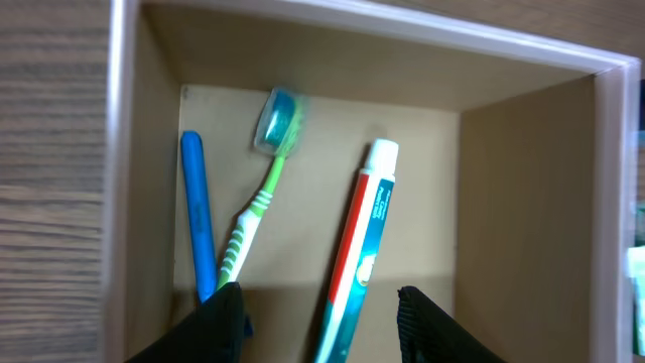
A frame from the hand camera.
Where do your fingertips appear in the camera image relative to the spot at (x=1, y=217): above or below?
below

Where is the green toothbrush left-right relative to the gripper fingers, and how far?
2.2 cm to the left

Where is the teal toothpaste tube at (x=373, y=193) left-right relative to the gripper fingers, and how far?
2.9 cm to the right

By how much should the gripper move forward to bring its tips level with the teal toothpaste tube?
about 9.4 cm

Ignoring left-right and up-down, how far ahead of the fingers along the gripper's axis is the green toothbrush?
about 10.1 cm

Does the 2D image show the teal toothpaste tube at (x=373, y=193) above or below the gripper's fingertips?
above

